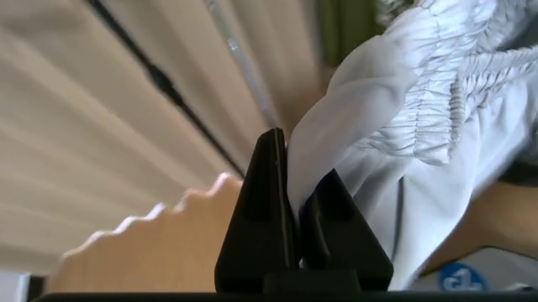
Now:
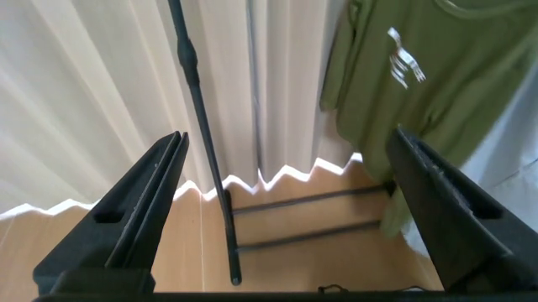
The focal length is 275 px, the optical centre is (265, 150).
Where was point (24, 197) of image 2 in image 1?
[93, 226]
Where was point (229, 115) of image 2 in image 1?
[234, 105]
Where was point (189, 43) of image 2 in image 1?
[156, 68]
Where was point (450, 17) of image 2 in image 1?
out of view
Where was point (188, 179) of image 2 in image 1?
[221, 173]
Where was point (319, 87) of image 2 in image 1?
[312, 50]
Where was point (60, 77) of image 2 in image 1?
[72, 125]
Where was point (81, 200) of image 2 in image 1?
[137, 216]
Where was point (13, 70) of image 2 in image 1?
[34, 132]
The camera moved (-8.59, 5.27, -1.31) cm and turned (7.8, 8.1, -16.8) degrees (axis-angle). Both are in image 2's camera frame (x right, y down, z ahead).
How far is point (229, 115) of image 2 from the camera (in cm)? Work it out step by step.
Same point in image 1: (234, 105)
Lens distortion: small
Without the rotation = (234, 105) rotated by (-7.8, -8.1, 16.8) degrees = (204, 129)
Disparity in x = 204 − 229 = -25 px
Pixels from centre = 204 − 265 = -61 px
Depth = (focal length × move right − pixels from centre × move ahead) / disparity = (275 × (-8.59) − (-61) × (-1.31)) / (-25) = (-2362.25 − 79.91) / (-25) = -2442.16 / (-25) = 97.7 cm
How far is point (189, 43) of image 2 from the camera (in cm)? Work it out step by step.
Same point in image 1: (156, 68)
Lens distortion: small
Without the rotation = (156, 68) rotated by (-7.8, -8.1, 16.8) degrees = (138, 69)
Disparity in x = 138 − 189 = -51 px
Pixels from centre = 138 − 265 = -127 px
Depth = (focal length × move right − pixels from centre × move ahead) / disparity = (275 × (-8.59) − (-127) × (-1.31)) / (-51) = (-2362.25 − 166.37) / (-51) = -2528.62 / (-51) = 49.6 cm
